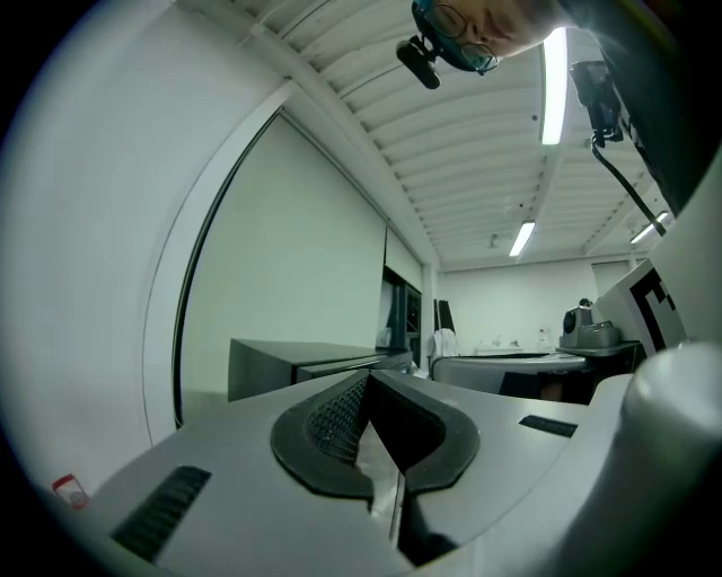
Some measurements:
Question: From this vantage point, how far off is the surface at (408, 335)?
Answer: 294.0 cm

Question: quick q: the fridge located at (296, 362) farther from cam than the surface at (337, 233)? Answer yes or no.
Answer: No

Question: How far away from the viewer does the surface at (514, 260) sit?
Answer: 336.9 cm

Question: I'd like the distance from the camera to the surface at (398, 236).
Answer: 271.0 cm

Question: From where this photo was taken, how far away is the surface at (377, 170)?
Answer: 162.4 cm

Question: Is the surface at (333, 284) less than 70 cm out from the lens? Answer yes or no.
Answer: No

